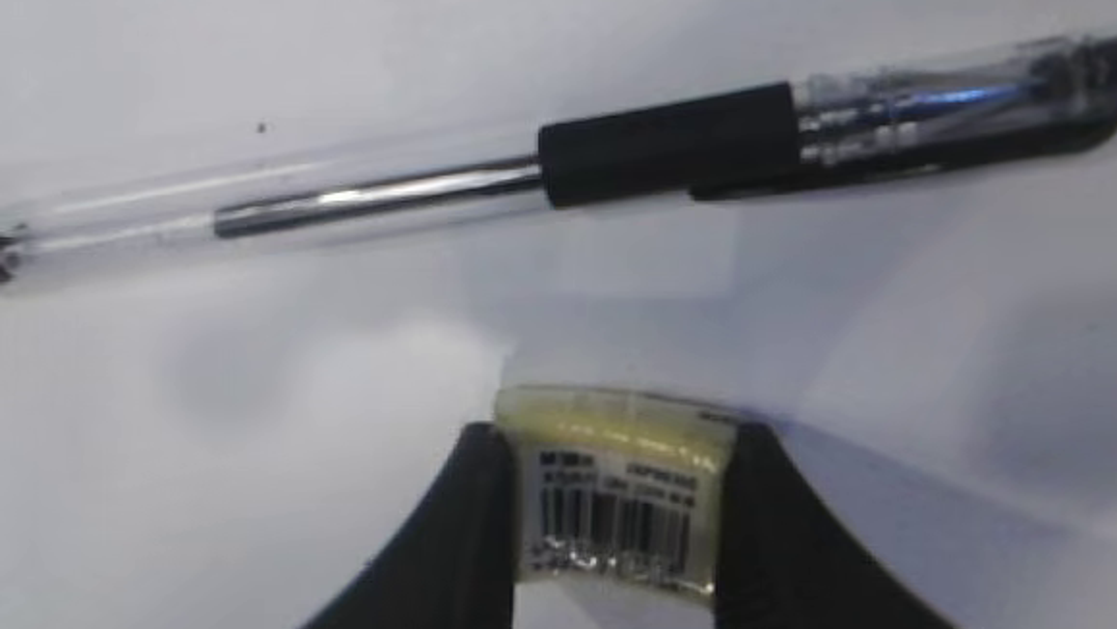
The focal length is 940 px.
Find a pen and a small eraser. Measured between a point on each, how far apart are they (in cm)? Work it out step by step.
Pen: pixel (579, 159), depth: about 10.5 cm
Small eraser: pixel (618, 510), depth: about 11.1 cm
Gap across the image: about 4.1 cm
Depth gap = 11.1 - 10.5 = 0.6 cm
Distance = sqrt(gap across the image^2 + depth gap^2) = sqrt(4.1^2 + 0.6^2) = 4.1 cm
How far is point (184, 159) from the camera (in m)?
0.12
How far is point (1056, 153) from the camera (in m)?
0.10
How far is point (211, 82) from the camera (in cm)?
11.6
